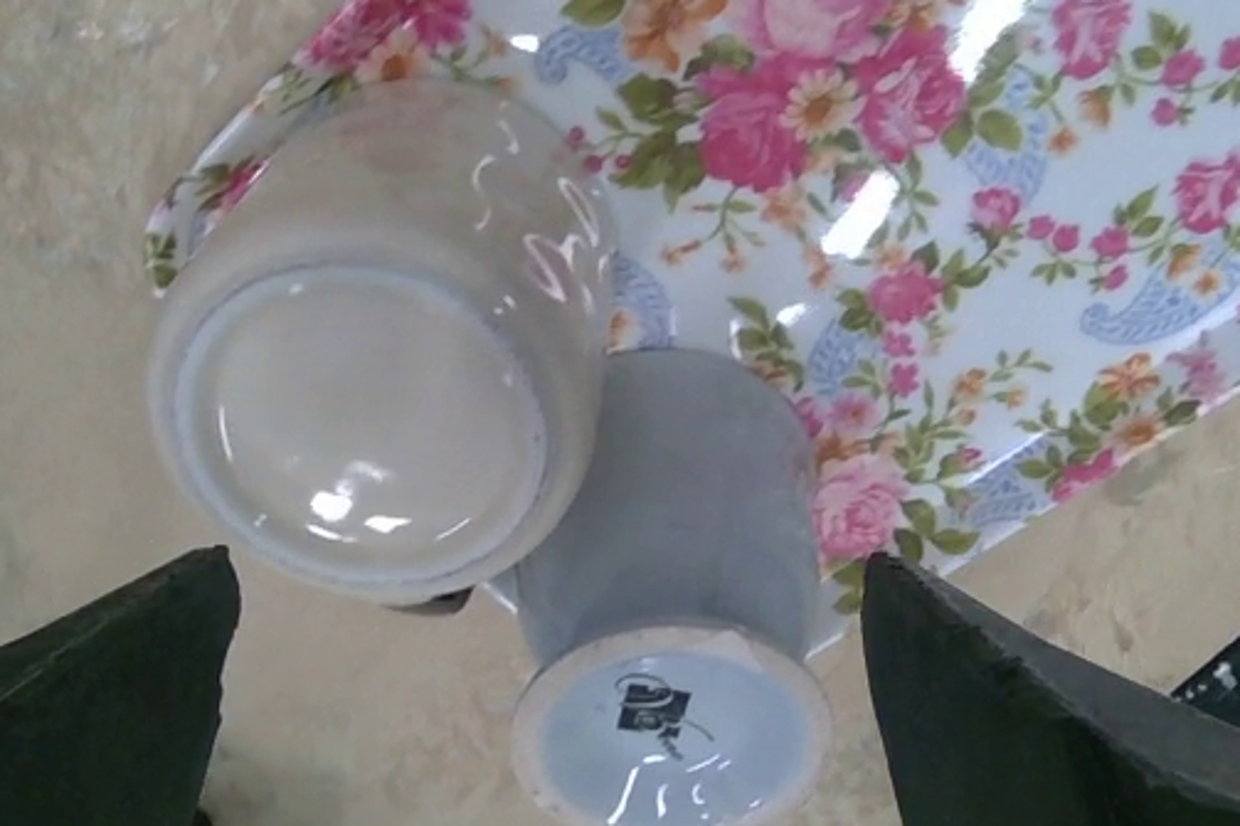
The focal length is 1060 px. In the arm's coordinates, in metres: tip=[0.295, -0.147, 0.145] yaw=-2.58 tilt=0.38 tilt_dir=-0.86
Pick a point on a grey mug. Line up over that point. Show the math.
Grey mug: pixel (669, 511)
Going straight down, the gripper lands at: (574, 414)
Error right in the picture ≈ 0.018 m
Error up in the picture ≈ -0.037 m
Picture right, in the arm's axes = (cos(yaw), sin(yaw)) = (cos(-2.58), sin(-2.58)) = (-0.846, -0.533)
Picture up, in the arm's axes = (-sin(yaw), cos(yaw)) = (0.533, -0.846)
Move = error right * picture right + error up * picture up = 0.018 * (-0.846, -0.533) + (-0.037) * (0.533, -0.846) = (-0.035, 0.022) m
Goal = tip + move = (0.295, -0.147) + (-0.035, 0.022) = (0.260, -0.125) m
Distance to move = sqrt((-0.035)^2 + 0.022^2) = 0.041 m
Lined up before the move (within 0.02 m)? 0.041 >= 0.02, so no
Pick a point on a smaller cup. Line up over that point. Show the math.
Smaller cup: pixel (681, 612)
Going straight down, the gripper lands at: (574, 414)
Error right in the picture ≈ 0.020 m
Error up in the picture ≈ -0.041 m
Picture right, in the arm's axes = (cos(yaw), sin(yaw)) = (cos(-2.58), sin(-2.58)) = (-0.846, -0.533)
Picture up, in the arm's axes = (-sin(yaw), cos(yaw)) = (0.533, -0.846)
Move = error right * picture right + error up * picture up = 0.020 * (-0.846, -0.533) + (-0.041) * (0.533, -0.846) = (-0.039, 0.024) m
Goal = tip + move = (0.295, -0.147) + (-0.039, 0.024) = (0.256, -0.123) m
Distance to move = sqrt((-0.039)^2 + 0.024^2) = 0.046 m
Lined up before the move (within 0.02 m)? 0.046 >= 0.02, so no
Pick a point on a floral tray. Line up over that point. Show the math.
Floral tray: pixel (1122, 92)
Going straight down, the gripper lands at: (574, 414)
Error right in the picture ≈ 0.120 m
Error up in the picture ≈ 0.043 m
Picture right, in the arm's axes = (cos(yaw), sin(yaw)) = (cos(-2.58), sin(-2.58)) = (-0.846, -0.533)
Picture up, in the arm's axes = (-sin(yaw), cos(yaw)) = (0.533, -0.846)
Move = error right * picture right + error up * picture up = 0.120 * (-0.846, -0.533) + 0.043 * (0.533, -0.846) = (-0.079, -0.100) m
Goal = tip + move = (0.295, -0.147) + (-0.079, -0.100) = (0.216, -0.247) m
Distance to move = sqrt((-0.079)^2 + (-0.100)^2) = 0.127 m
Lined up before the move (within 0.02 m)? 0.127 >= 0.02, so no
